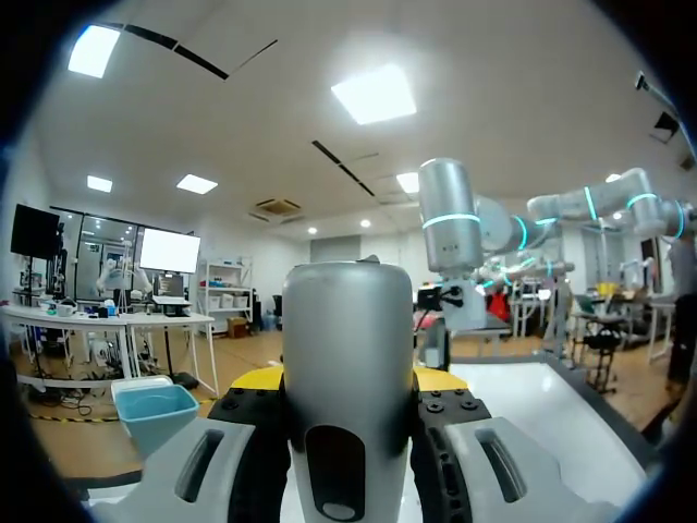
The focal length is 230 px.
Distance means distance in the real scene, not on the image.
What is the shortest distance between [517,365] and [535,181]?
3.439 m

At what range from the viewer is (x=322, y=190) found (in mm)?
3544

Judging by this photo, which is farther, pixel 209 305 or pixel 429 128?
pixel 209 305

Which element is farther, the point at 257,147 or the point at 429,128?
the point at 257,147

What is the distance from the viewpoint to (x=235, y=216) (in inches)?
177.32

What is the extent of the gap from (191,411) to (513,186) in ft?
14.851

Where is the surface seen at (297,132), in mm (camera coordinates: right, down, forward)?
(-599, -1466, 2091)

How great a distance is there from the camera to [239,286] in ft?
15.374

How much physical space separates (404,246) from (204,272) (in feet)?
14.635

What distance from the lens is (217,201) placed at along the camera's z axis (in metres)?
3.630

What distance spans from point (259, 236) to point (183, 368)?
148.71 inches

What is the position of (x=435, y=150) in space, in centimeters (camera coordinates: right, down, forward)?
(97.0, -143.0, 238.4)

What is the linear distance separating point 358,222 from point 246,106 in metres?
3.657

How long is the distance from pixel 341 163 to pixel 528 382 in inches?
116.83

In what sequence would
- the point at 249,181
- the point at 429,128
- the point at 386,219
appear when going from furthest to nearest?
the point at 386,219, the point at 249,181, the point at 429,128

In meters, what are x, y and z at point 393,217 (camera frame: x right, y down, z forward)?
(0.811, -1.081, 4.604)

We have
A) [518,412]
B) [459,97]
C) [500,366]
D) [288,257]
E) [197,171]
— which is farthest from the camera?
[288,257]

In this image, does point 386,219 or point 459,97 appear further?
point 386,219

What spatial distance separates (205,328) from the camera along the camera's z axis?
12.658 feet

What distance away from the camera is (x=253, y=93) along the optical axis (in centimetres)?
141.5

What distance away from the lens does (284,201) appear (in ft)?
12.866

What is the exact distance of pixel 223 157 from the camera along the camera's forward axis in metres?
2.353

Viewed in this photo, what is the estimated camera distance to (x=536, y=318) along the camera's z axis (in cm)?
359.3
